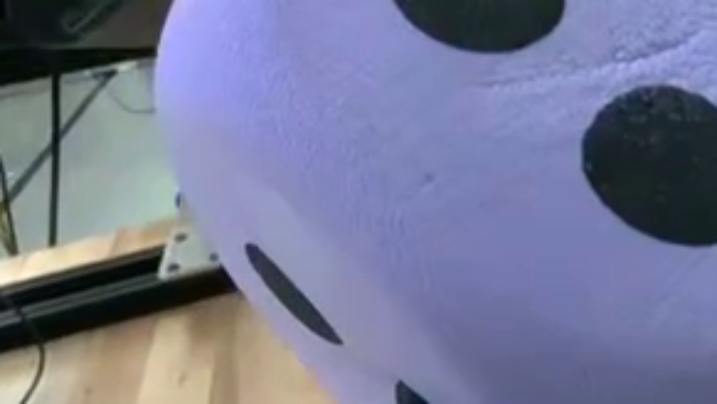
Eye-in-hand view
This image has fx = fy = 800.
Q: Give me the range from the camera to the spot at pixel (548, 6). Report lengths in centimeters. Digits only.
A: 7.7
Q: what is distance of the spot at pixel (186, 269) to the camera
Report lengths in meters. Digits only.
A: 0.581
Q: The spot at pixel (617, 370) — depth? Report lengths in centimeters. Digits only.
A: 6.3
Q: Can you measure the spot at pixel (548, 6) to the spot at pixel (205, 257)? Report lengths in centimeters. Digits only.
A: 52.8
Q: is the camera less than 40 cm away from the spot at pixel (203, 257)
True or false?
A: False.
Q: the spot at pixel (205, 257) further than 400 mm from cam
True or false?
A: True.
